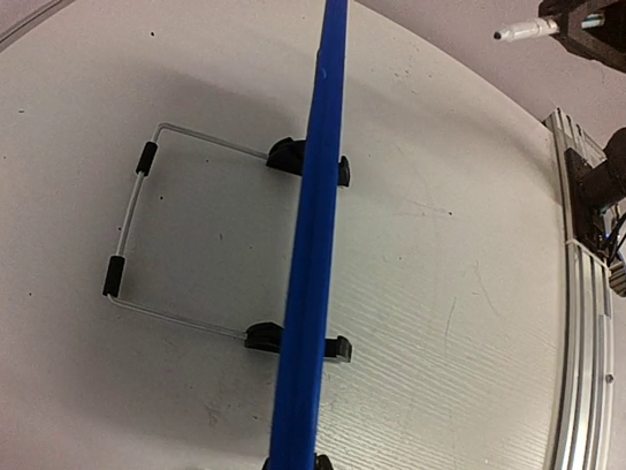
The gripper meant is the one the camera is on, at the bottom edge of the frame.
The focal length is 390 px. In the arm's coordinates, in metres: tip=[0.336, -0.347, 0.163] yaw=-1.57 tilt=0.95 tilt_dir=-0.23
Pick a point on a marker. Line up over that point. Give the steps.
Marker: pixel (536, 28)
Going straight down, the gripper lands at: (227, 456)
Gap right in the image: about 0.099 m
Gap up in the image: about 0.172 m
Image right, in the arm's axes = (cos(yaw), sin(yaw)) = (cos(-1.57), sin(-1.57)) = (0.001, -1.000)
Image up, in the arm's axes = (-sin(yaw), cos(yaw)) = (1.000, 0.001)
Move = gap right * image right + gap up * image up = 0.099 * (0.001, -1.000) + 0.172 * (1.000, 0.001) = (0.172, -0.099) m
Goal = tip + move = (0.336, -0.347) + (0.172, -0.099) = (0.508, -0.446) m
Length of the move = sqrt(0.172^2 + (-0.099)^2) = 0.198 m
Lined up already (within 0.02 m)? 0.198 >= 0.02, so no
